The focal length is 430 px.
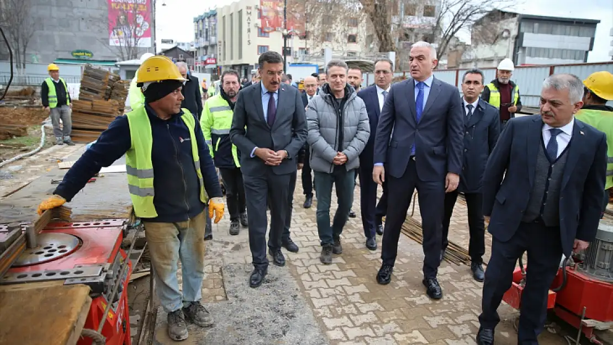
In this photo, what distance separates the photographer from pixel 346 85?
4.81 m

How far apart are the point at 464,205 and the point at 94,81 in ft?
38.2

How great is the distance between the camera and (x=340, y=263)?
15.7 ft

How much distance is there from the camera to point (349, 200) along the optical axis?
15.8 ft

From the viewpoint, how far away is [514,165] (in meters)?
3.04

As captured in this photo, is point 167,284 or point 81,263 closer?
point 81,263

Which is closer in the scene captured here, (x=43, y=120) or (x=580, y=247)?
(x=580, y=247)

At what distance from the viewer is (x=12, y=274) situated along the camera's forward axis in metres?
1.98

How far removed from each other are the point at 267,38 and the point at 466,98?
67.2 meters

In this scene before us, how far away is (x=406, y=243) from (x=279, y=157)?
2.28 metres

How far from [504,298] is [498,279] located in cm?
47

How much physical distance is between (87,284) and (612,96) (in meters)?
4.02

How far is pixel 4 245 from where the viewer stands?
6.33ft

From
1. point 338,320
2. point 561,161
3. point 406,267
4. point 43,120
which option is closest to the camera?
point 561,161

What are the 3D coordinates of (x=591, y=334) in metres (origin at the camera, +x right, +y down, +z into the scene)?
(2.15, 1.23, 3.22)

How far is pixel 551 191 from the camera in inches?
115

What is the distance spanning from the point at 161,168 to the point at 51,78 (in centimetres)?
1143

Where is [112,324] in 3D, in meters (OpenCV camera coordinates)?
(-1.03, 0.81, 2.26)

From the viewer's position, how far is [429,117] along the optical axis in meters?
3.87

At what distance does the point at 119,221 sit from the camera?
9.11 feet

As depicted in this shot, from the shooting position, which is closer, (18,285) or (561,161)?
(18,285)

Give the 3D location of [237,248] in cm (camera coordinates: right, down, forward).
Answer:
(-84, 92, 516)

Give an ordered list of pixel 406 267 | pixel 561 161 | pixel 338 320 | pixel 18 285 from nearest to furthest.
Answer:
pixel 18 285 < pixel 561 161 < pixel 338 320 < pixel 406 267
